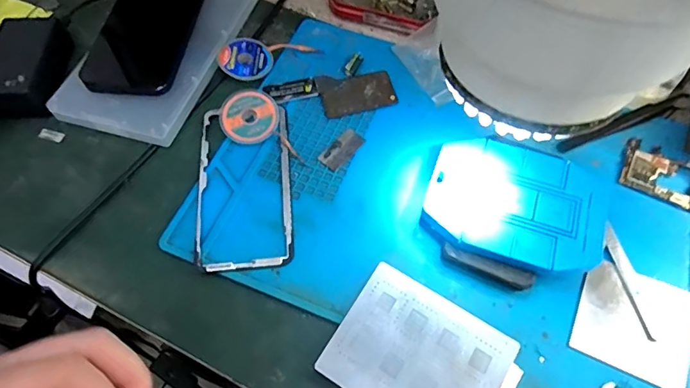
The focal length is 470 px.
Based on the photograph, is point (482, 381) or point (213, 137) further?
point (213, 137)

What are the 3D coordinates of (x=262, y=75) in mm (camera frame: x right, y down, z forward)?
(-71, -101, 401)

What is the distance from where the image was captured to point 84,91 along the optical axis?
37.1 centimetres

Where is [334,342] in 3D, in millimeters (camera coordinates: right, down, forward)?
(-7, 92, 292)

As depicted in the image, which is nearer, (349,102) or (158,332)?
(158,332)

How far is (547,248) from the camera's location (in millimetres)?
303

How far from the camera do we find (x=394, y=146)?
37.0 cm

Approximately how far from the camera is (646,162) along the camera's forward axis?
35.3cm

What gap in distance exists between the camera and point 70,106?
37.1 cm

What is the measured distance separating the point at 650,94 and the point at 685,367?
20.2 centimetres

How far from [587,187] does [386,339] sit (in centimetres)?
17.5

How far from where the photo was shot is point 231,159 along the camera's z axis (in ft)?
1.193

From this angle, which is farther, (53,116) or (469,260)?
(53,116)

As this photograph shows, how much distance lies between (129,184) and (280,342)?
171mm

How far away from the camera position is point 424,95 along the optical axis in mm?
392

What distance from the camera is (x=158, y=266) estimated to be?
0.324m

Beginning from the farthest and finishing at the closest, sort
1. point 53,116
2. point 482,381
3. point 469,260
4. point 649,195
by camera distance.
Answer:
point 53,116 > point 649,195 > point 469,260 > point 482,381

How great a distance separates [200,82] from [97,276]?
0.172 meters

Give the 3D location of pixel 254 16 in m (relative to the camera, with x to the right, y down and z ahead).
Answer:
(-0.086, -0.168, 0.443)

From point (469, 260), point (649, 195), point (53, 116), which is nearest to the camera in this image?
point (469, 260)

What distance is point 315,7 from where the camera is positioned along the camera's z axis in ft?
1.477

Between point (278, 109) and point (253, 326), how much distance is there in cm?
17.1

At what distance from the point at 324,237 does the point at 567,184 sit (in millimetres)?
173
